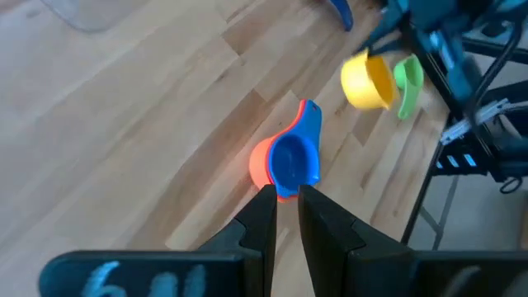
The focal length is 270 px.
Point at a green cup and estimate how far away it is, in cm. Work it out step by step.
Location: (407, 73)
Endpoints: (406, 58), (412, 112)
Apparent size = √((412 − 406)² + (112 − 58)²) = 54 px
Real size ≈ 11.5 cm
Depth = focal length × real size / apparent size = 270 × 11.5 / 54 = 57.5 cm
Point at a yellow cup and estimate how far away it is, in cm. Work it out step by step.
Location: (367, 81)
Endpoints: (367, 57), (367, 109)
Apparent size = 109 − 57 = 52 px
Real size ≈ 6.0 cm
Depth = focal length × real size / apparent size = 270 × 6.0 / 52 = 31.2 cm
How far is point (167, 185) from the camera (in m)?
0.312
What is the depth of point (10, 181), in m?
0.243
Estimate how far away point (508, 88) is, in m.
0.583
